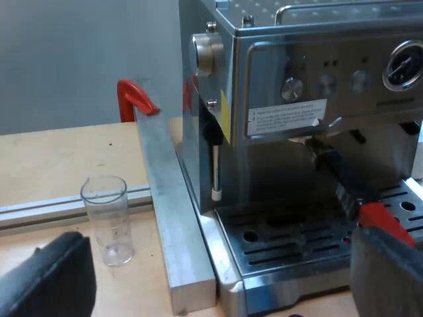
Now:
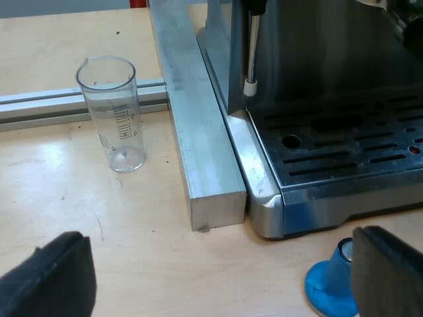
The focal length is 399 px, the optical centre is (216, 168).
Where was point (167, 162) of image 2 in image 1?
[152, 255]
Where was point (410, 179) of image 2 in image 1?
[344, 264]
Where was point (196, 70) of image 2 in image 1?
[175, 178]
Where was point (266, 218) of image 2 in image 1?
[232, 302]
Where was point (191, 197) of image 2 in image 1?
[171, 286]
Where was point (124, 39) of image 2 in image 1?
[116, 150]
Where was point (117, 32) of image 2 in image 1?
[110, 144]
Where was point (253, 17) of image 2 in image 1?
[214, 146]
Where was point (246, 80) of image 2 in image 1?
[213, 189]
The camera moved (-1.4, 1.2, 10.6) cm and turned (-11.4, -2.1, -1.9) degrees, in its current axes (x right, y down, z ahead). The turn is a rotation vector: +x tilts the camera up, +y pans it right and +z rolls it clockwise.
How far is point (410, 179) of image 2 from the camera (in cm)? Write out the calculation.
Match in image 1: (344, 264)
Lens distortion: small
Without the rotation = (344, 264) rotated by (11.4, 2.1, 1.9) degrees = (355, 188)
Disparity in x = 355 - 410 = -55 px
Pixels from centre = 355 - 216 = 139 px
Depth = (focal length × move right - pixels from centre × move ahead) / disparity = (399 × (-1.4) - 139 × 10.6) / (-55) = (-558.6 - 1473.4) / (-55) = -2032 / (-55) = 36.9 cm
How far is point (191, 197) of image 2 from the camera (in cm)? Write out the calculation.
Match in image 1: (171, 286)
Lens distortion: small
Without the rotation = (171, 286) rotated by (11.4, 2.1, 1.9) degrees = (185, 202)
Disparity in x = 185 - 191 = -6 px, too small to triangulate
Depth by eye ≈ 35.2 cm
